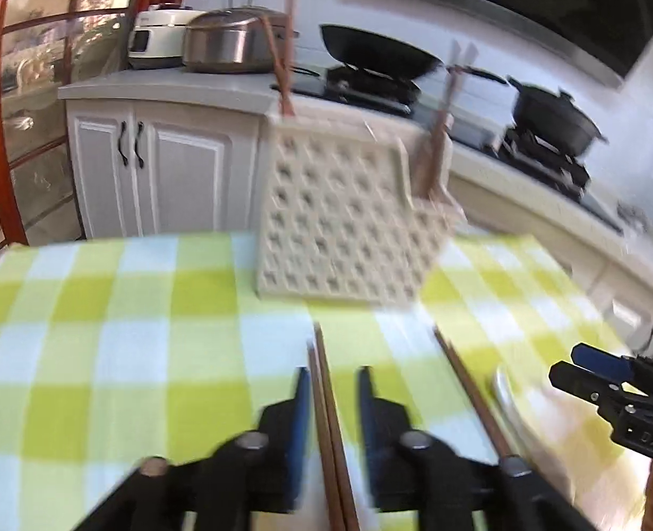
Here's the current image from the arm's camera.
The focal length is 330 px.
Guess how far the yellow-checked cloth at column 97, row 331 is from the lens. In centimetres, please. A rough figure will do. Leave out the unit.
20
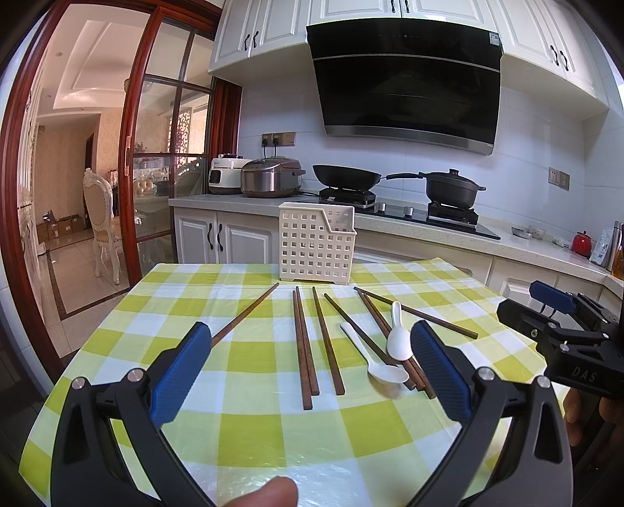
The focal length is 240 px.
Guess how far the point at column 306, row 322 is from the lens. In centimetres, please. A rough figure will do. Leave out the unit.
34
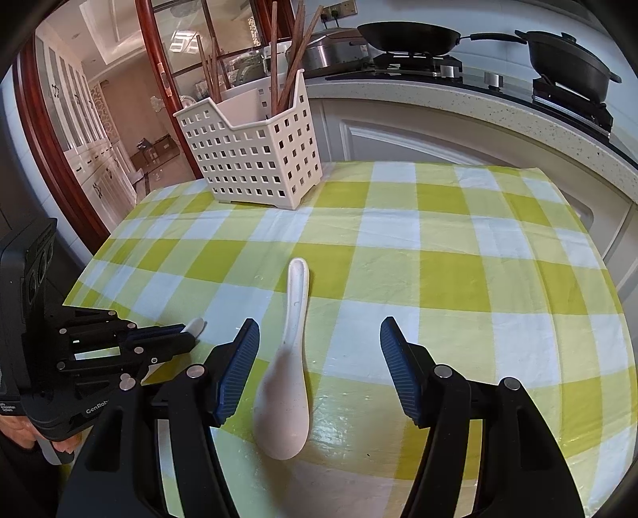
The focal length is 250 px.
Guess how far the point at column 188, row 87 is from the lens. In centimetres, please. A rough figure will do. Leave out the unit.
296
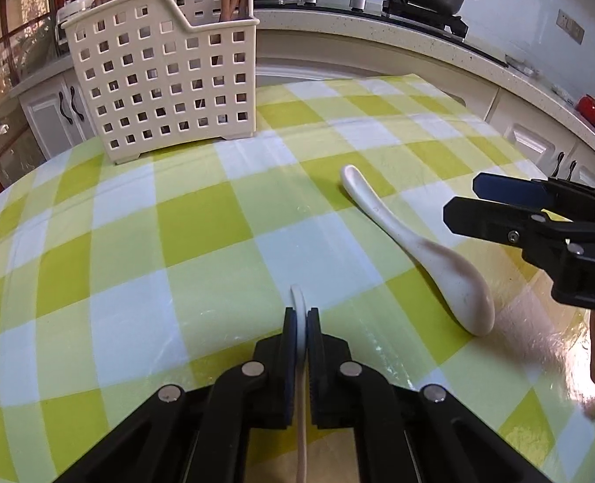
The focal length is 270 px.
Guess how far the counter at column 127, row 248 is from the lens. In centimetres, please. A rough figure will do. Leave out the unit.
15
